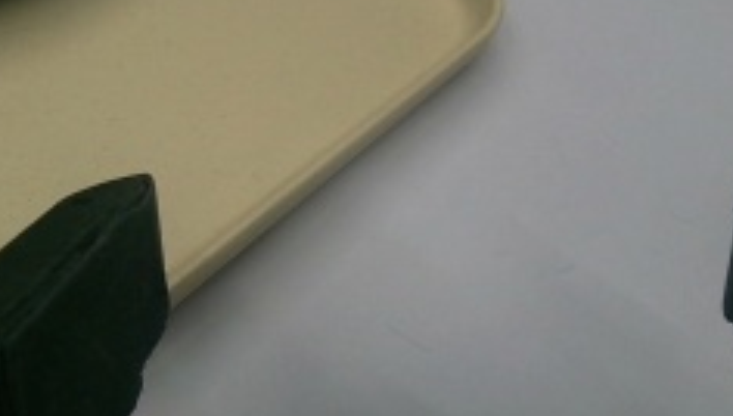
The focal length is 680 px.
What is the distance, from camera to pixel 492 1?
195 mm

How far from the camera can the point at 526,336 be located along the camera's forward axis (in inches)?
5.84

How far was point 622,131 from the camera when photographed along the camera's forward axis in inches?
7.66

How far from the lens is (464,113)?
0.19 meters

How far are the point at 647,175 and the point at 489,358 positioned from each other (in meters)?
0.08

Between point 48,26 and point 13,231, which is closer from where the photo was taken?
point 13,231

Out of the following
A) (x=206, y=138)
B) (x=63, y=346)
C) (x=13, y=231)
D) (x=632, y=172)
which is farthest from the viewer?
(x=632, y=172)

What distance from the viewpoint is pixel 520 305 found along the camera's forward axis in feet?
0.50

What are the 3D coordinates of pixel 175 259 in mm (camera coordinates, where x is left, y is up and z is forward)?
(40, -11, 144)

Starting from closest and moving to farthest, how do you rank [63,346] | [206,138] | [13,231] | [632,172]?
[63,346] → [13,231] → [206,138] → [632,172]

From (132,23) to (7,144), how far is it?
0.05 metres

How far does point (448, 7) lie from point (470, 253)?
8.9cm

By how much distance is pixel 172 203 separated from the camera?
0.497 ft

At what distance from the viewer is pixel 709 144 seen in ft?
0.65

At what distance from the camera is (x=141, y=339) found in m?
0.08

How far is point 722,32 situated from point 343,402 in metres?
0.20

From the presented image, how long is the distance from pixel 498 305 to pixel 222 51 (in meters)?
0.10

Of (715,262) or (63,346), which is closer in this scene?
(63,346)

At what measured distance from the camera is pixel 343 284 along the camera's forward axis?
14.8 centimetres

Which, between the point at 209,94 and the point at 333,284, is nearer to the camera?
the point at 333,284

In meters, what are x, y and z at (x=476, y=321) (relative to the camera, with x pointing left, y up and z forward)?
(-0.024, -0.025, 0.149)

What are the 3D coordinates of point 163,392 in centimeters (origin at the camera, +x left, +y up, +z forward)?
(3.7, -3.4, 12.8)

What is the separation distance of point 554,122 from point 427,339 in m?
0.08
